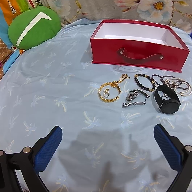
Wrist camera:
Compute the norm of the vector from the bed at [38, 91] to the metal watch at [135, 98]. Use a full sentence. The actual distance between the bed at [38, 91] and the metal watch at [135, 98] is close to 29.1cm.
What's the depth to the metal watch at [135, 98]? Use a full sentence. Relative to the camera, the metal watch at [135, 98] sits at a depth of 26.9cm.
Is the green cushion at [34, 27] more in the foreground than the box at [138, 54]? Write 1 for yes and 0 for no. 0
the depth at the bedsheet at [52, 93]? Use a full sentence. The estimated depth of the bedsheet at [52, 93] from the camera is 31.3cm.
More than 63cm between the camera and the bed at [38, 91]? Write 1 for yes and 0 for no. 0
